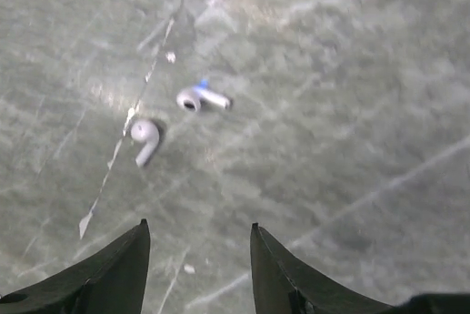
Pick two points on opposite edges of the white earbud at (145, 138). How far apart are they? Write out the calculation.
Physical size ≈ 2.6 cm
Opposite edges: (142, 120), (149, 158)
Size in the image = √((149 - 142)² + (158 - 120)²) = 39 px
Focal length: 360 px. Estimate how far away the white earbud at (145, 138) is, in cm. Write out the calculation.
Depth = focal length · physical size / size in the image = 360 · 2.6 / 39 = 24.0 cm
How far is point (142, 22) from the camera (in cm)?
21.9
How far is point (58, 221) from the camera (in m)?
0.278
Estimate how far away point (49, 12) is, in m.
0.234
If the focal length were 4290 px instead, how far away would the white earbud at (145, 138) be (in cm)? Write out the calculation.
Depth = focal length · physical size / size in the image = 4290 · 2.6 / 39 = 286.0 cm
